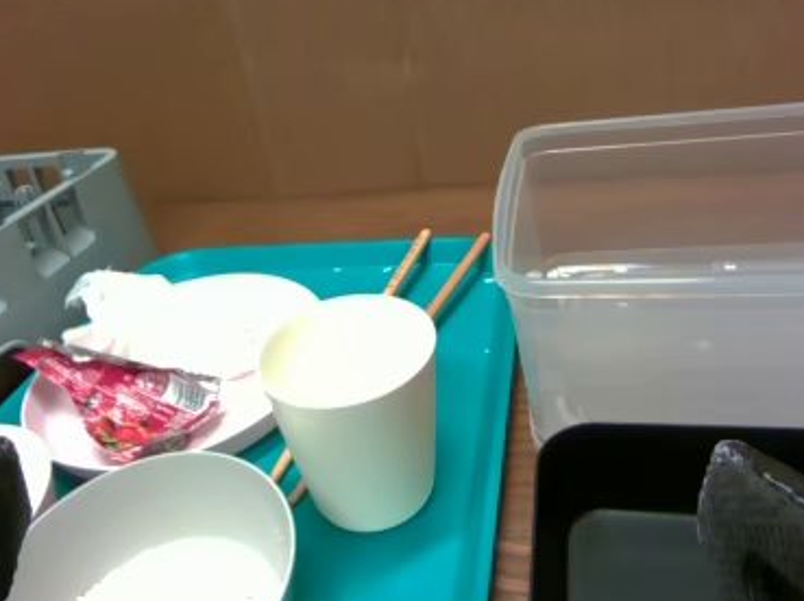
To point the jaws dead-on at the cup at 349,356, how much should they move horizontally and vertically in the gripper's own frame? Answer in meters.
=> left: 0.006 / down: 0.129
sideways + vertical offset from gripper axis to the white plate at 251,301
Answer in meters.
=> left: 0.077 / down: 0.183
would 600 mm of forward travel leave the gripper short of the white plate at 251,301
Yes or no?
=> no
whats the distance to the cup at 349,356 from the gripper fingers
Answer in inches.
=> 9.6
